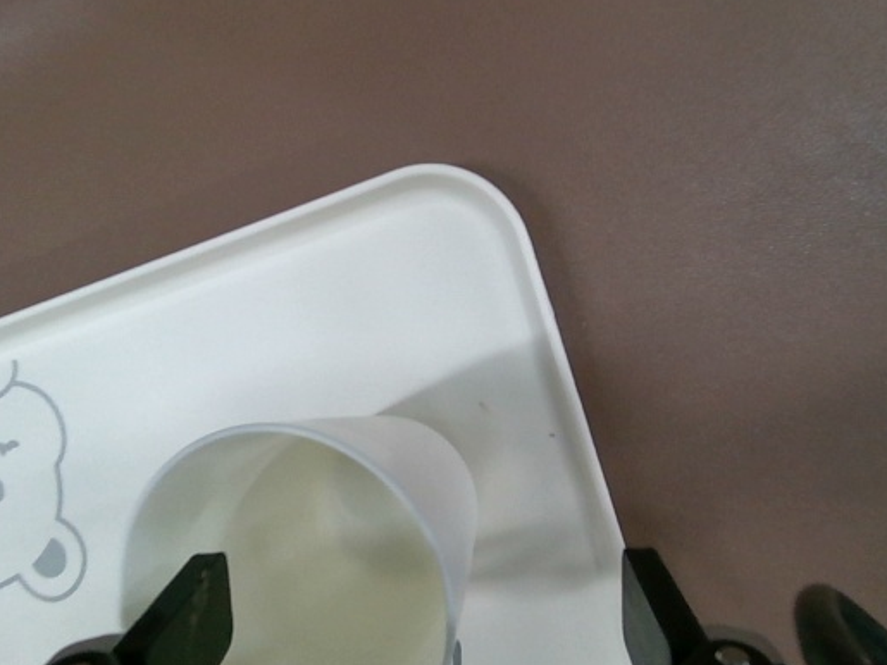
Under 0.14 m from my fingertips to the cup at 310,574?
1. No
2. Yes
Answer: 2.
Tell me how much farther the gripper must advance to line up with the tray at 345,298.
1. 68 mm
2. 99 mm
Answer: 1.
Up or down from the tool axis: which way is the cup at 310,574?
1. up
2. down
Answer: 2.
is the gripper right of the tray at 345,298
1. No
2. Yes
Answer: 2.
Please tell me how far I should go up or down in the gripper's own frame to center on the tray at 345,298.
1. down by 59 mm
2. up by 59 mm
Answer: 2.
